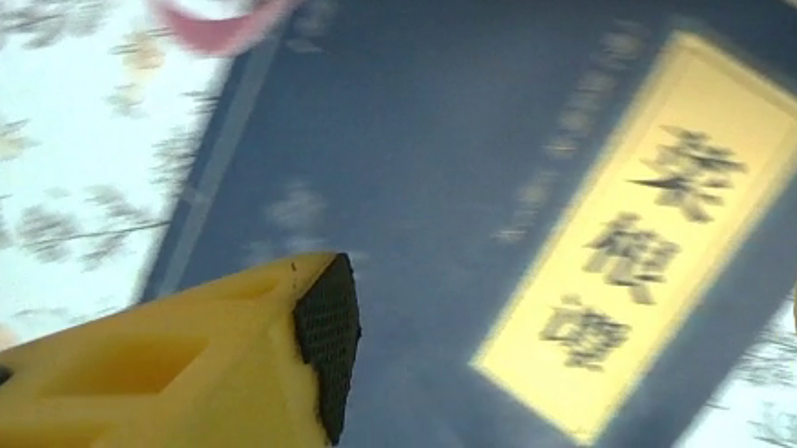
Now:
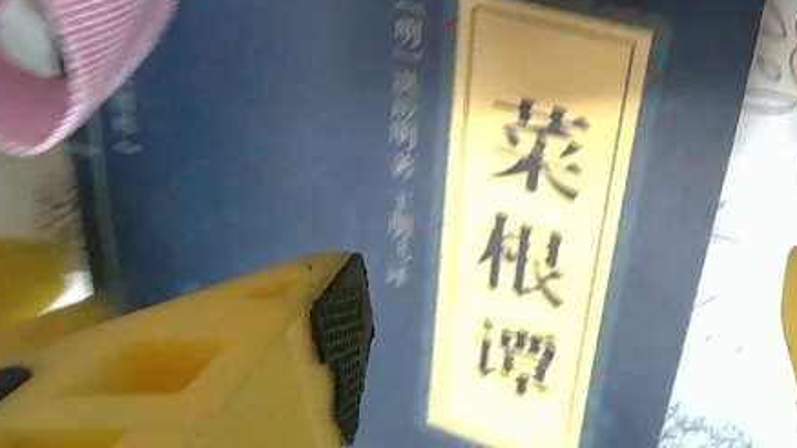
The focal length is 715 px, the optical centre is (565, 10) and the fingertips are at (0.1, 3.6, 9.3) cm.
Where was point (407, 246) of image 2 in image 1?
[534, 214]
